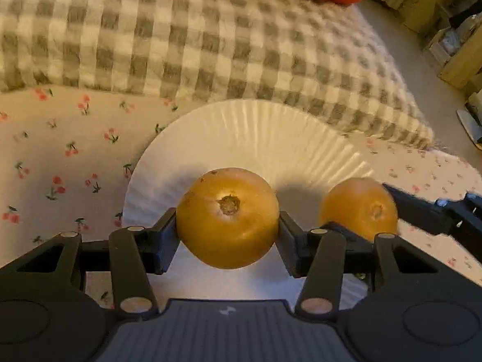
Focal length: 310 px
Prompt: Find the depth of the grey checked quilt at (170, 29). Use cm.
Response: Roughly 24.7 centimetres.

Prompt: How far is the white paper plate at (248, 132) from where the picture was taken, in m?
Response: Roughly 0.238 metres.

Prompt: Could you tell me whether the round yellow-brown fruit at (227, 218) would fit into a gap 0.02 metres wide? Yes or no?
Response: No.

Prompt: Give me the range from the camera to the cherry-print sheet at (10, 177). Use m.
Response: Roughly 0.187 metres.

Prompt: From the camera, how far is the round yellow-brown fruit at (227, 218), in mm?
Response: Roughly 126 millimetres.

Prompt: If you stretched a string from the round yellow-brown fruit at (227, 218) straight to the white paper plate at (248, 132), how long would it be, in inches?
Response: Roughly 4.7 inches.

